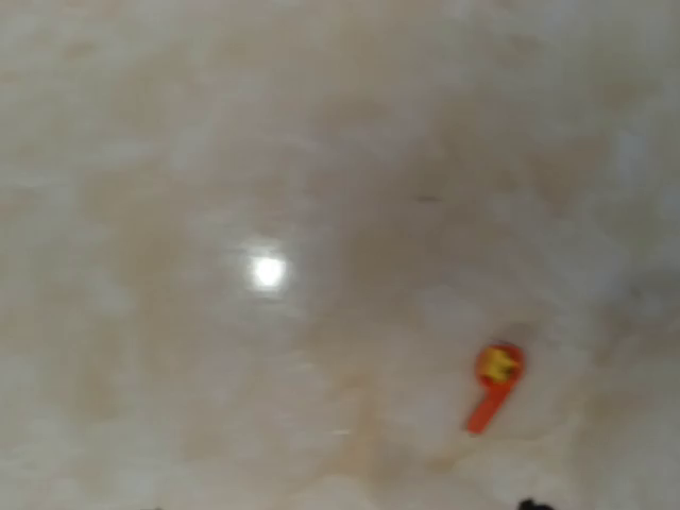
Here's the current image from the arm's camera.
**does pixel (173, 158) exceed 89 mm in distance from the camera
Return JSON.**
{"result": true}

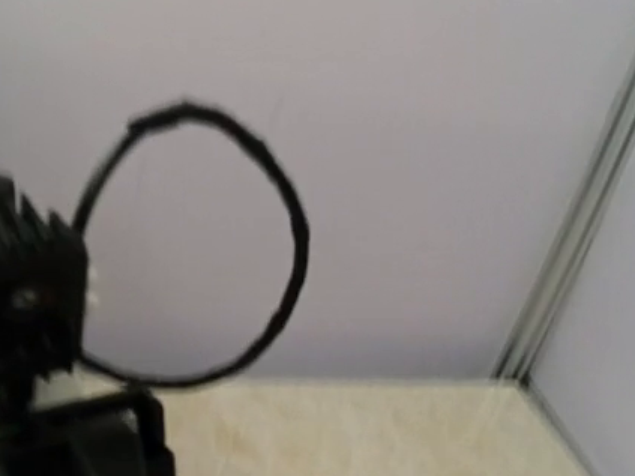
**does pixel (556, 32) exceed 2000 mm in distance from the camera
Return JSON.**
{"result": false}

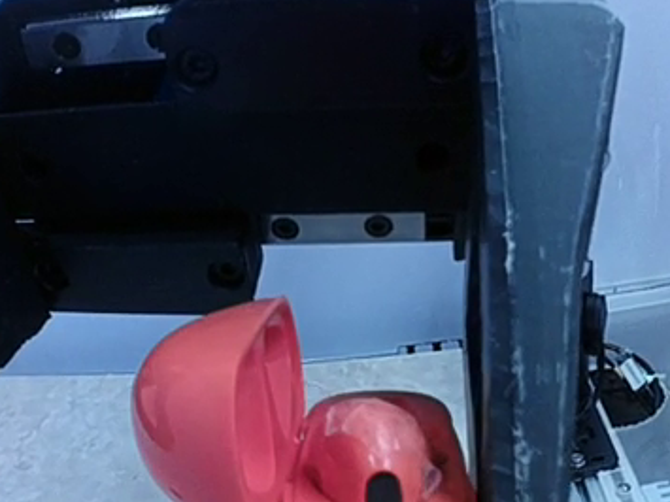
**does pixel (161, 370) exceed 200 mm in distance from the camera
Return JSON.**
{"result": false}

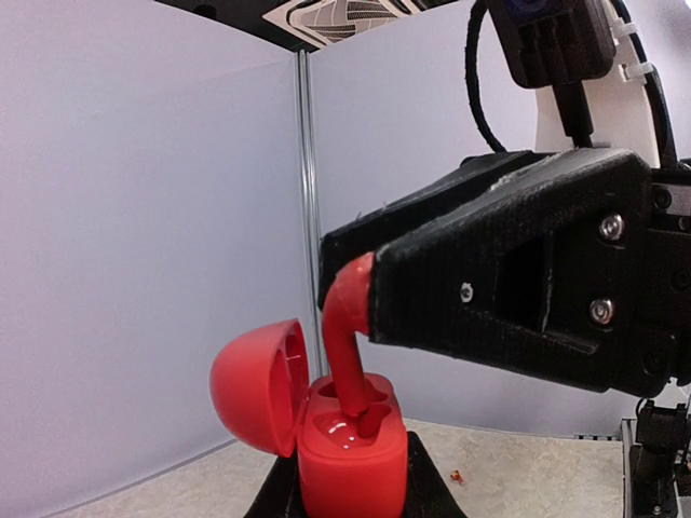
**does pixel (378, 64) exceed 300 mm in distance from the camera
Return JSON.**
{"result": true}

